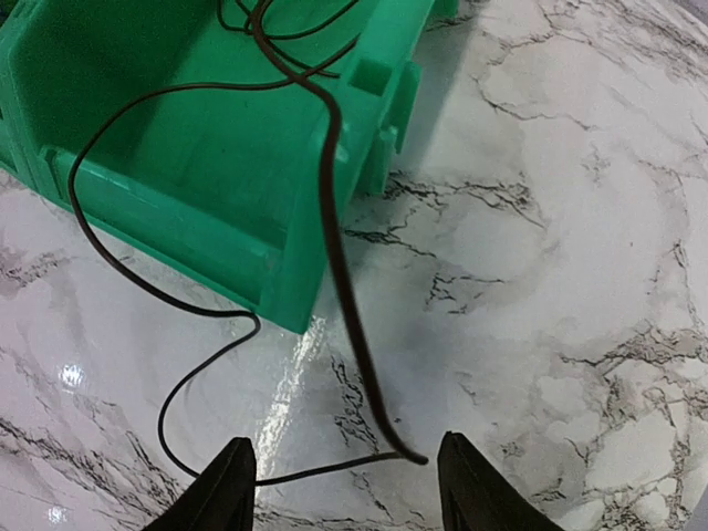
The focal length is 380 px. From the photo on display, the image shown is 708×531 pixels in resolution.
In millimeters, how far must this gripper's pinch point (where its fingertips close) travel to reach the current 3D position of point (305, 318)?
40

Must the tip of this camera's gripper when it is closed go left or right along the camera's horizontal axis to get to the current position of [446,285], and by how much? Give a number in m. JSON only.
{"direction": "right", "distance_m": 0.036}

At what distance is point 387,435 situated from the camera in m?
0.135

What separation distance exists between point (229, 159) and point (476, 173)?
0.097 metres

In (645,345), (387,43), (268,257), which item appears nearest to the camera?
(387,43)

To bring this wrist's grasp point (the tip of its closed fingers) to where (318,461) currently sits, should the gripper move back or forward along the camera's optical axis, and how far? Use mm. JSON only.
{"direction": "forward", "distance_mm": 43}

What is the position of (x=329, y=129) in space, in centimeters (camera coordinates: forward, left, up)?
(6.4, 0.3, 2.3)

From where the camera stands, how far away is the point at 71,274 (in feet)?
0.491

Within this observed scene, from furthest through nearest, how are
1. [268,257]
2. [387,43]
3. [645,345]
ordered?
[645,345]
[268,257]
[387,43]

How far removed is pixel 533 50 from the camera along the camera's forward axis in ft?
0.458

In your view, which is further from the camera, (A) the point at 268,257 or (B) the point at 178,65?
(B) the point at 178,65

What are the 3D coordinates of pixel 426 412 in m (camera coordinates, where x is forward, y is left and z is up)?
(0.134, -0.031, -0.056)

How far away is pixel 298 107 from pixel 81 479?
8.32 inches

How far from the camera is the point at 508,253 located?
13.6 cm

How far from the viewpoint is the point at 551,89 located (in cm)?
13.8

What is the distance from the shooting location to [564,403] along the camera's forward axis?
13.0cm

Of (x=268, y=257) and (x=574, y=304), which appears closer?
(x=268, y=257)

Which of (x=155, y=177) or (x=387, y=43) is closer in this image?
(x=387, y=43)

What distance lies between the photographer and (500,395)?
0.435 ft

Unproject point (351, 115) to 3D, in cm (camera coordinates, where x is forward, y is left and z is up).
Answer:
(6.3, -0.1, 2.6)

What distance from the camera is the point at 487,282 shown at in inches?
5.34

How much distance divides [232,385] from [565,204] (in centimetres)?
15.1

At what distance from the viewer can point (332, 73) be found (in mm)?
142

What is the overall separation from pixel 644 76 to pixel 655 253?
3.56 inches

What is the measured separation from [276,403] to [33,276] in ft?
0.469

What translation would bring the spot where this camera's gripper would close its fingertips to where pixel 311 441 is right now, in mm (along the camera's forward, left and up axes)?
(43, 14, -18)

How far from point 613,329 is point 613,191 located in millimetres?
58
